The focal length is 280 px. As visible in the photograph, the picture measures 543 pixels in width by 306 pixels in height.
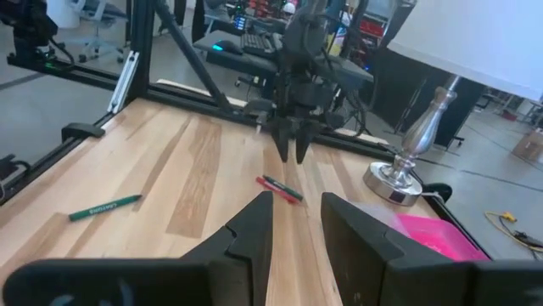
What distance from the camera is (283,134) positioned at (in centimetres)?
47.4

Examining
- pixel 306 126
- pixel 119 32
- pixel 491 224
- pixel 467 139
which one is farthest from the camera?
pixel 467 139

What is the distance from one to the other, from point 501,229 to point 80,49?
4833 mm

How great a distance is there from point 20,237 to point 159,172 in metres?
0.190

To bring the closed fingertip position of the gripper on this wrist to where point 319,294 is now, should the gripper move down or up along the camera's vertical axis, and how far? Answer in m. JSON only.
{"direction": "down", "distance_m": 0.156}

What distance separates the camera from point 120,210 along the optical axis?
36.5 cm

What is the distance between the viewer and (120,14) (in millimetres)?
3218

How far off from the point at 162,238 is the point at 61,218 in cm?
12.0

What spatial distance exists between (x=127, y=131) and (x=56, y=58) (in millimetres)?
338

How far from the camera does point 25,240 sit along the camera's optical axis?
0.293 m

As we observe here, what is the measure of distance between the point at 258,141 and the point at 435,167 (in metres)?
3.499

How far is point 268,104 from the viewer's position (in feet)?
1.501

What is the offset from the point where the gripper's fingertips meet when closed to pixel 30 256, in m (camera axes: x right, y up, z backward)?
(-0.259, -0.085, -0.171)

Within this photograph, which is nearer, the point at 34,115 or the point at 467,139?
the point at 34,115

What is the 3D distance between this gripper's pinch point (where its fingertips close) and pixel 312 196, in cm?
42.8

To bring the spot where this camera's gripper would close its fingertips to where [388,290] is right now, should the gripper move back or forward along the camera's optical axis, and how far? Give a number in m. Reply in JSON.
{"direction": "back", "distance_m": 0.051}

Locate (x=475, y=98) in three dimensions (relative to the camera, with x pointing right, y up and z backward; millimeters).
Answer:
(2789, 778, -3738)

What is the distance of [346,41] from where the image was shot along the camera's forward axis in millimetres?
1483

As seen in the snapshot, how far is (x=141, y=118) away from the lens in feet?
1.948

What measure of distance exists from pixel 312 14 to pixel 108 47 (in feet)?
12.476

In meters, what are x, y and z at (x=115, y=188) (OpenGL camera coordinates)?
(-0.226, -0.048, -0.397)

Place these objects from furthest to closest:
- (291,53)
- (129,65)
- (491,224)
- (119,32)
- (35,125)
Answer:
(119,32) > (491,224) > (35,125) > (129,65) > (291,53)

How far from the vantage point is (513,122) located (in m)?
5.211

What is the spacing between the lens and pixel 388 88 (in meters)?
4.363

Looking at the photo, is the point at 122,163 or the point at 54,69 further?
the point at 54,69

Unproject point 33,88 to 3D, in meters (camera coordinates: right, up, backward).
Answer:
(-2.016, 0.559, -2.307)

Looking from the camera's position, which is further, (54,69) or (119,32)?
(119,32)
